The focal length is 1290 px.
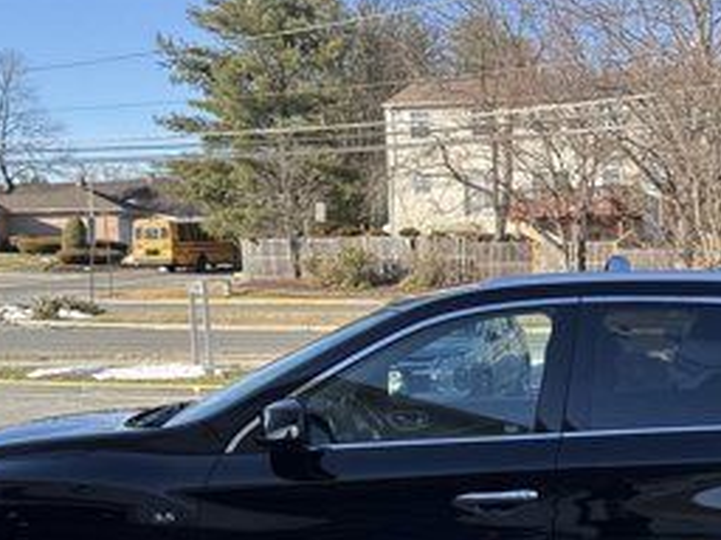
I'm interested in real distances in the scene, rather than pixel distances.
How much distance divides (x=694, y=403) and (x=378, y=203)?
57947 mm

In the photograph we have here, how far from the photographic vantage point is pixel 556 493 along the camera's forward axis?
4087 millimetres

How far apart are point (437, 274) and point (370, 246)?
17.3 ft

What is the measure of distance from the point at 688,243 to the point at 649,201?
6220mm

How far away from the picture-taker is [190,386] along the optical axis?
64.4ft

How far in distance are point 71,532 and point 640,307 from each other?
2.04 metres

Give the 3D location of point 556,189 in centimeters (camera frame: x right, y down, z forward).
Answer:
(662, -274, 4379)

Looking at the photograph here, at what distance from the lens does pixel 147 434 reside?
4481 millimetres

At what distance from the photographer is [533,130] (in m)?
41.9

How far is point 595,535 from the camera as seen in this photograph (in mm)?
4043

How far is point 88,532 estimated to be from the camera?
4.35 metres

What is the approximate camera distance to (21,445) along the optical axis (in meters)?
4.62

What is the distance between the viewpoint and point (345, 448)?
4.29 m

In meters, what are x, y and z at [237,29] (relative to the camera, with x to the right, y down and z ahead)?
(-5.28, -10.60, 60.30)

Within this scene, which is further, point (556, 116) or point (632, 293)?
point (556, 116)

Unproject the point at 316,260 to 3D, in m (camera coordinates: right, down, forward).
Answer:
(-1.69, -0.36, 52.64)

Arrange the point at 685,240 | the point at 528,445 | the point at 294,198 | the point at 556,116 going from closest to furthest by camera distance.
the point at 528,445
the point at 685,240
the point at 556,116
the point at 294,198

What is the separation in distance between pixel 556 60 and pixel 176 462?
108 ft

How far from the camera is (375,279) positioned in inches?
1961

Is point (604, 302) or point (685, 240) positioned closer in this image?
point (604, 302)

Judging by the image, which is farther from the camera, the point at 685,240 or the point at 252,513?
the point at 685,240

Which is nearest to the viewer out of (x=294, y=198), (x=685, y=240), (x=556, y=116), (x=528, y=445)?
(x=528, y=445)

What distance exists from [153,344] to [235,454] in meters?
26.1
